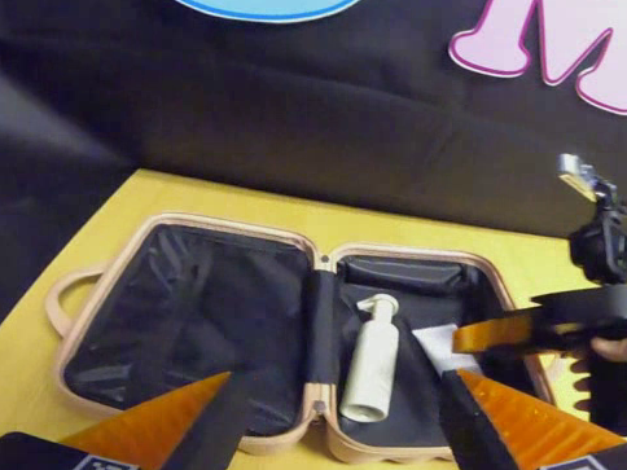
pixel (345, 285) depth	21.8in
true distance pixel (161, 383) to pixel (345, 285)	11.5in
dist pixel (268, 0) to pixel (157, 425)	18.5in
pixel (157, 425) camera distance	4.2in
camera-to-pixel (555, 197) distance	26.0in
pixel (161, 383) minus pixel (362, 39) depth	-4.8in
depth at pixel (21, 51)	17.6in
